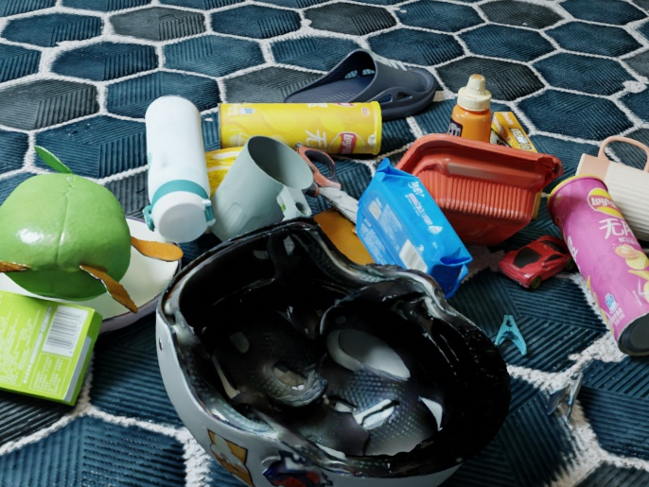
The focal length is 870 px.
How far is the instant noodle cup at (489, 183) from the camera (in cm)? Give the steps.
Edge pixels: (396, 165), (540, 193)
Actual size across the view ≈ 16.2 cm
Apparent size = √((540 − 396)² + (193 − 165)²) = 147 px
Depth = focal length × actual size ÷ apparent size = 870 × 16.2 ÷ 147 = 95.9 cm
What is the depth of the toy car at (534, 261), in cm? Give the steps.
Edge pixels: (502, 273), (564, 242)
Actual size across the view ≈ 7.7 cm
Apparent size = √((564 − 502)² + (273 − 242)²) = 69 px
Depth = focal length × actual size ÷ apparent size = 870 × 7.7 ÷ 69 = 97.1 cm
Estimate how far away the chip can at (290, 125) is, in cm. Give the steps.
Edge pixels: (219, 128), (382, 128)
Actual size across the view ≈ 21.6 cm
Apparent size = 382 − 219 = 163 px
Depth = focal length × actual size ÷ apparent size = 870 × 21.6 ÷ 163 = 115.3 cm
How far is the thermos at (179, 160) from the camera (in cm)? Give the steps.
Edge pixels: (162, 96), (182, 243)
Actual size across the view ≈ 16.7 cm
Apparent size = √((182 − 162)² + (243 − 96)²) = 148 px
Depth = focal length × actual size ÷ apparent size = 870 × 16.7 ÷ 148 = 98.2 cm
